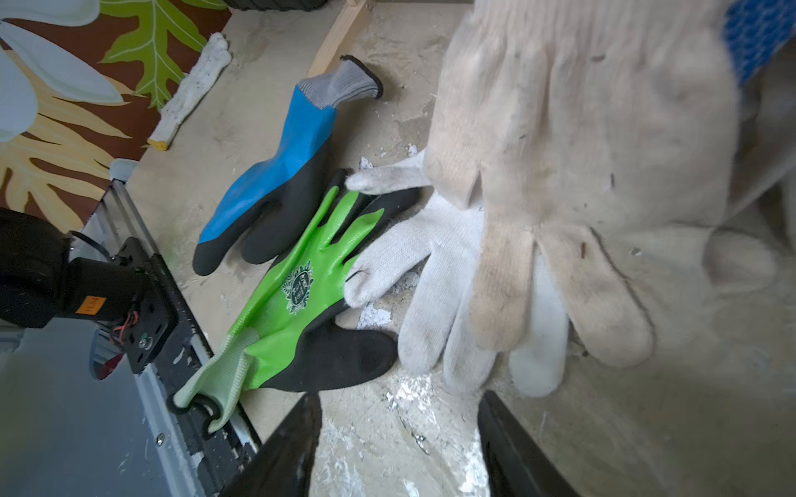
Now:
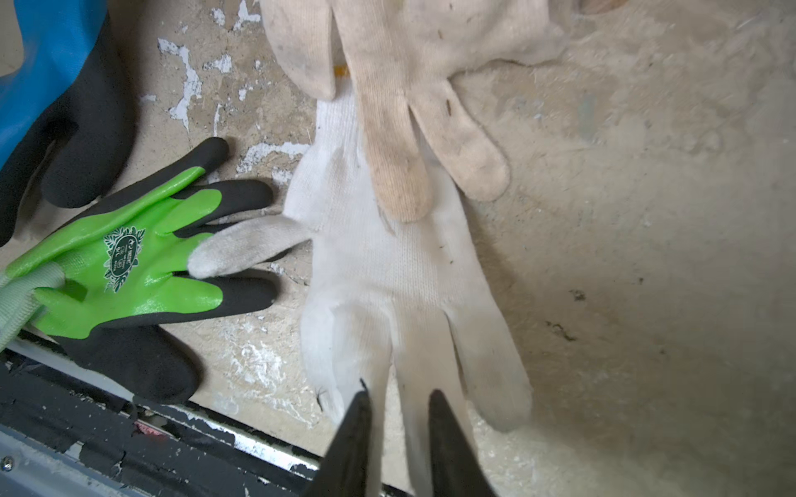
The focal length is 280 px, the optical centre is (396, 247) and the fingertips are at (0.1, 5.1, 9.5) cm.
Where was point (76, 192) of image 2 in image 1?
[261, 253]
